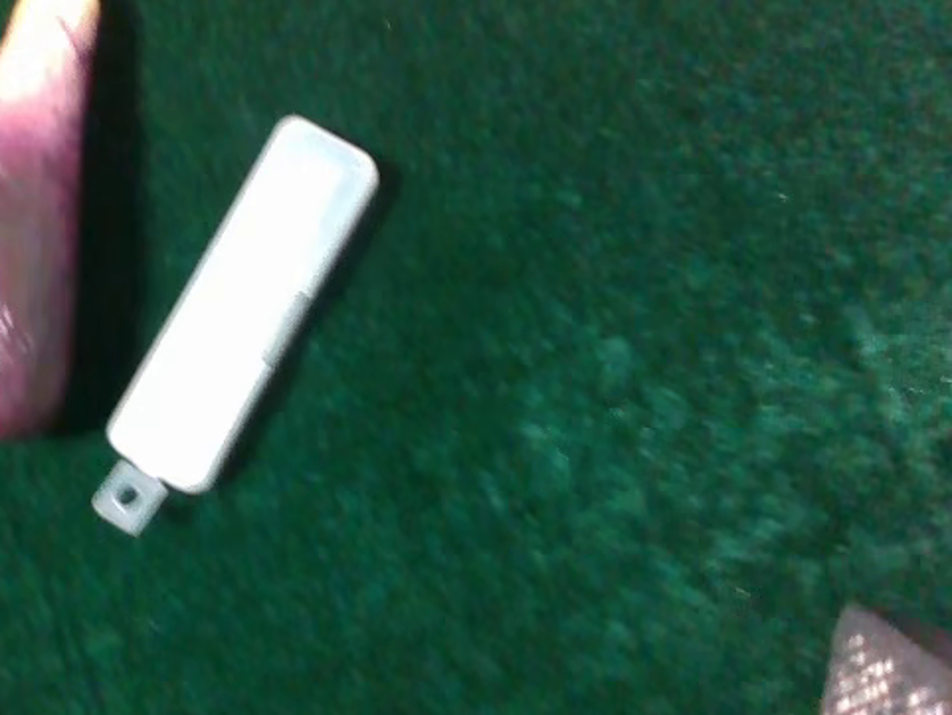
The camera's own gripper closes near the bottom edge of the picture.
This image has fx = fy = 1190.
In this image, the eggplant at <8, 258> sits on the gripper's left.
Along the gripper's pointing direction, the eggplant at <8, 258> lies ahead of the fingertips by 27.1 centimeters.
